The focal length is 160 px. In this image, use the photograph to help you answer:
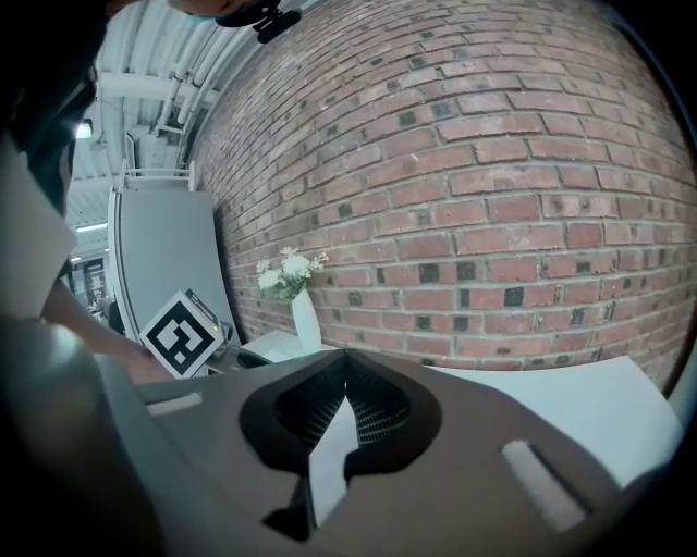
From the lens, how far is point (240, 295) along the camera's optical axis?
0.83m

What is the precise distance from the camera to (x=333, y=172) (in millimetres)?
393

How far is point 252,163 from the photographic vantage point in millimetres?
571

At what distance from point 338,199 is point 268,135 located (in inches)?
18.10

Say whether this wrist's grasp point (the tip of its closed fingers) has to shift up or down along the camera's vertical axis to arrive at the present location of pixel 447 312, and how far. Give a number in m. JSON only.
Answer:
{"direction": "down", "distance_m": 0.035}

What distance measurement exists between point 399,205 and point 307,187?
0.906ft

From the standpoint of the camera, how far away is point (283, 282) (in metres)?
0.41

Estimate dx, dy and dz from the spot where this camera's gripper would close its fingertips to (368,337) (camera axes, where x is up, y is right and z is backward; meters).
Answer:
(-0.130, 0.064, -0.335)

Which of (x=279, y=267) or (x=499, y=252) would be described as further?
(x=279, y=267)

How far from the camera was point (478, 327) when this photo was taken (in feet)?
0.95

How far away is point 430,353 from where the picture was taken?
357 millimetres

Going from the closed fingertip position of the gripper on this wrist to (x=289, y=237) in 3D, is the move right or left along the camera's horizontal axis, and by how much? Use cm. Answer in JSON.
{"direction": "left", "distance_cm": 19.1}

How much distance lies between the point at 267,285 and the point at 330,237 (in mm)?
207

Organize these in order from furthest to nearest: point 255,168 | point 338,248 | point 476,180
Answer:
point 255,168
point 338,248
point 476,180

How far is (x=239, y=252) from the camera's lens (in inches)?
29.36

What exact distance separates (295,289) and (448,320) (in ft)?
1.31

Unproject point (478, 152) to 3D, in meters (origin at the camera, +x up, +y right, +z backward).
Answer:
(0.233, 0.253, -0.225)

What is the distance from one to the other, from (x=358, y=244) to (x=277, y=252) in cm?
33.5

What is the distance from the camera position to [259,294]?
70.3 centimetres

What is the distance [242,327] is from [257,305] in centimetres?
36.6

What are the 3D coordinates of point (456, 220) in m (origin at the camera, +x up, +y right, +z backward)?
(0.103, 0.213, -0.280)

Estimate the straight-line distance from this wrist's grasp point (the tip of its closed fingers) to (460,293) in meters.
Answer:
0.31

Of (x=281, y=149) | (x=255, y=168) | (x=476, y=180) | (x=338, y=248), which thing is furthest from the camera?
(x=255, y=168)

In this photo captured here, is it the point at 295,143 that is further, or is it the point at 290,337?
the point at 290,337

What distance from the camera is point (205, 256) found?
27.50 inches

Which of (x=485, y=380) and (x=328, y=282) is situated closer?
(x=485, y=380)

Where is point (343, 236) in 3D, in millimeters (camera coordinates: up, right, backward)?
(94, -12, -418)
